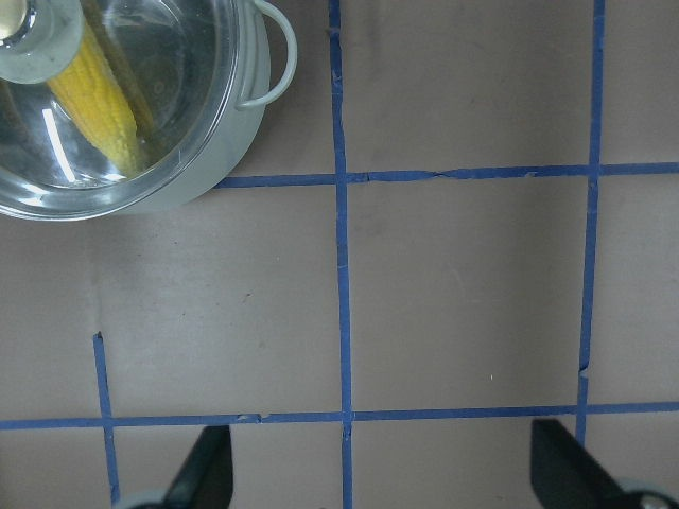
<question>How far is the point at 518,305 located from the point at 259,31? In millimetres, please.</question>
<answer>I'd say 337 millimetres.</answer>
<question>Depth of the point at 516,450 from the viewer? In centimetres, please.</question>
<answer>The point at 516,450 sits about 50.3 centimetres away.</answer>
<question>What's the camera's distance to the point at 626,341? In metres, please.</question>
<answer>I'd estimate 0.484 metres.</answer>
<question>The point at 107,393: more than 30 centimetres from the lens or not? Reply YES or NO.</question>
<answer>YES</answer>
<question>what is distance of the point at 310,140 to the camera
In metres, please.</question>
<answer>Its depth is about 0.459 metres.</answer>
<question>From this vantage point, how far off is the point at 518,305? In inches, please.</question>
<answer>I'd say 18.9 inches.</answer>
